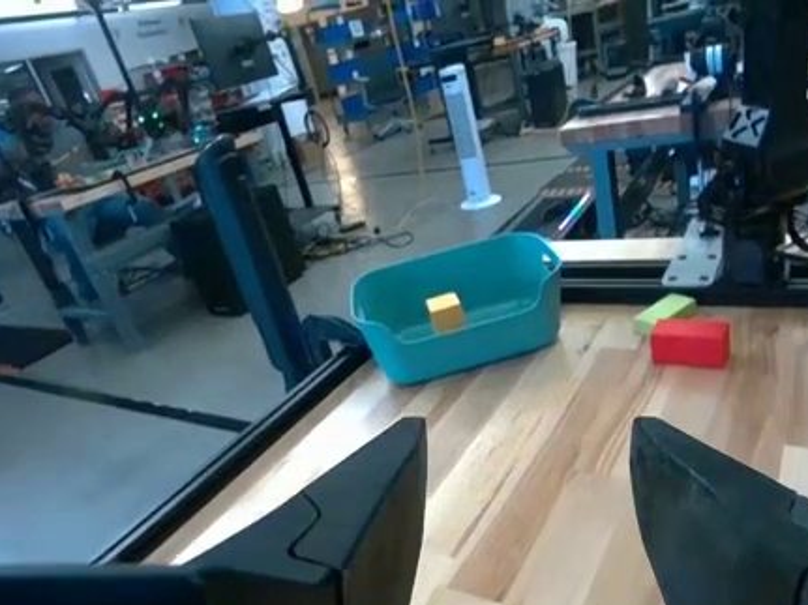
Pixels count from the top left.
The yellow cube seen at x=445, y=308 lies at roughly 23 inches from the camera.
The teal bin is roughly 7 inches across.
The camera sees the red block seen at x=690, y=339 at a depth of 20 inches.
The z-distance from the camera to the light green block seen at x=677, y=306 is 23 inches.
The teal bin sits 27 inches from the camera.
